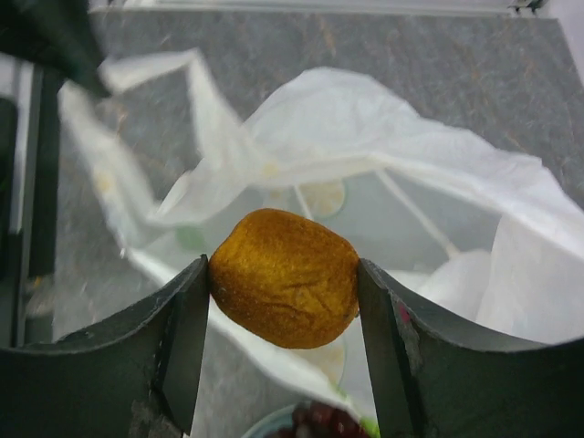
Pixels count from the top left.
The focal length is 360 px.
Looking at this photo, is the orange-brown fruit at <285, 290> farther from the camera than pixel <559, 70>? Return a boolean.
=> False
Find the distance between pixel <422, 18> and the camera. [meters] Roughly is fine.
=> Roughly 0.51 meters.
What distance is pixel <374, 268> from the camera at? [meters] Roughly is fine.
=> Estimated at 0.13 meters.
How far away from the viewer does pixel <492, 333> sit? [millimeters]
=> Somewhere near 76 millimeters.
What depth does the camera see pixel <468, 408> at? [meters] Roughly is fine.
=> Roughly 0.06 meters.
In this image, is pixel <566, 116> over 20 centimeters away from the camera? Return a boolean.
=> True
